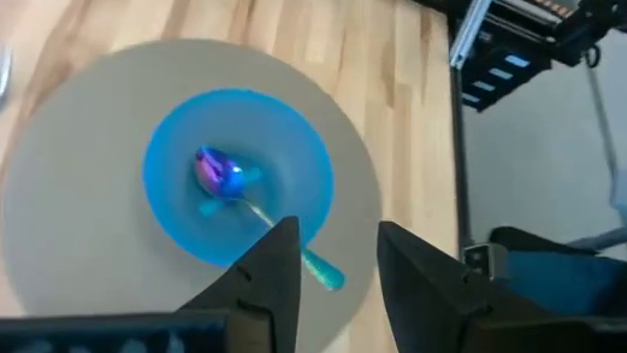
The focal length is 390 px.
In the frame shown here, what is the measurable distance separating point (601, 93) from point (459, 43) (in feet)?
7.30

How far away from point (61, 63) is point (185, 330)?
45.7 centimetres

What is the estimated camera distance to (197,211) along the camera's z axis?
1.271ft

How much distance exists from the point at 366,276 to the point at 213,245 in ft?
0.57

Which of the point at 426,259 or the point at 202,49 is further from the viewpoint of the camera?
the point at 202,49

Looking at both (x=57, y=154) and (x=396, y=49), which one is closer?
(x=57, y=154)

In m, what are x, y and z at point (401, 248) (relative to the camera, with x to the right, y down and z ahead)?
(0.019, 0.016, 0.087)

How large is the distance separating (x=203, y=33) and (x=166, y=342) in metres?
0.49

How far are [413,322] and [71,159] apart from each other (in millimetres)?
382

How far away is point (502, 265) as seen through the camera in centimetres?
43.7

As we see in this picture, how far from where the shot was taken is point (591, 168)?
1.98 metres

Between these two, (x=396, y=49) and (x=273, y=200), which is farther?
(x=396, y=49)

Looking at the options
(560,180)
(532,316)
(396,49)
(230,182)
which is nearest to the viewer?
(532,316)

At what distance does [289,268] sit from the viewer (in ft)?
0.26

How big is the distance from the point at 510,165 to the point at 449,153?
55.58 inches

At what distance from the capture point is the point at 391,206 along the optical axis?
0.48m

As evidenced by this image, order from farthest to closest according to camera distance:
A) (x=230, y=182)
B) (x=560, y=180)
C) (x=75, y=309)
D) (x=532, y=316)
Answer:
(x=560, y=180)
(x=230, y=182)
(x=75, y=309)
(x=532, y=316)

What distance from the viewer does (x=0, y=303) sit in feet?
1.02

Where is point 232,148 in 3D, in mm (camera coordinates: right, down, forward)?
(-87, -30, 418)

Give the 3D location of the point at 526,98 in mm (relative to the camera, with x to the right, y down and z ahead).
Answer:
(1093, -402, 1994)

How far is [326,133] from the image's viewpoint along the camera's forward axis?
0.48 meters

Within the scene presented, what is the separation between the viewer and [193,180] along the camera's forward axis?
15.62 inches

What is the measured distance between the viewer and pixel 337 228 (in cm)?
43.9
